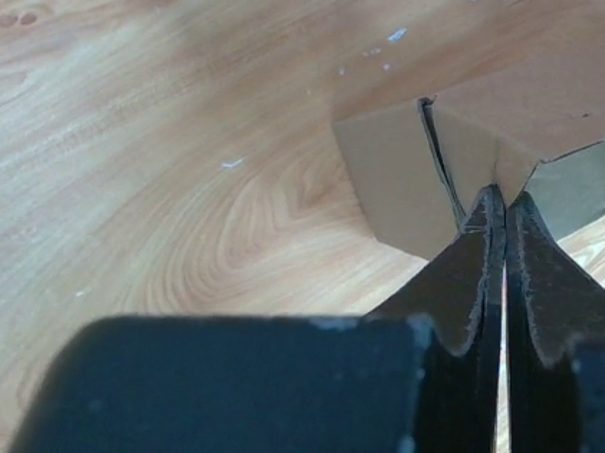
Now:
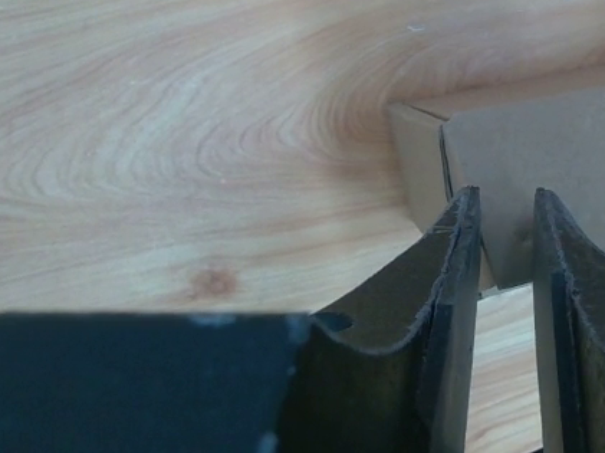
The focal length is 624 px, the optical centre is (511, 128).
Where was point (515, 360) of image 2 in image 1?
hidden
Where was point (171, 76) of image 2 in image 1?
out of view
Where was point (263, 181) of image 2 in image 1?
hidden
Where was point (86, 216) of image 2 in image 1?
out of view
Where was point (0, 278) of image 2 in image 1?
out of view
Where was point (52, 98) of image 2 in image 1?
out of view
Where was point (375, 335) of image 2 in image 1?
on the gripper
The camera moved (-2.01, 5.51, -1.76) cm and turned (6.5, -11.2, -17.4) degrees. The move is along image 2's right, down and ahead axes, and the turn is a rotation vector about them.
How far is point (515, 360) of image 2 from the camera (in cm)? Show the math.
In image 1: hidden, so can't triangulate
Estimated depth ≈ 27.9 cm
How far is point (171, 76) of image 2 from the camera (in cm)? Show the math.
In image 1: out of view, so can't triangulate
Estimated depth ≈ 22.6 cm
